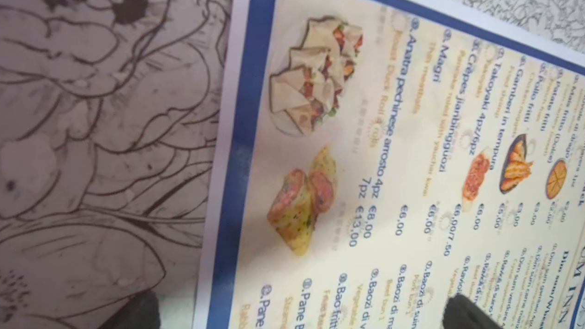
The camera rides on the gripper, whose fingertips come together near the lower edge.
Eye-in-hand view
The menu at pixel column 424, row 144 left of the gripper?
nope
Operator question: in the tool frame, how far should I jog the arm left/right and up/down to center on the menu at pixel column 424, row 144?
right: 5.2 centimetres; up: 2.5 centimetres
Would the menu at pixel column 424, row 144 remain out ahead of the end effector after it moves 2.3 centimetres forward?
yep
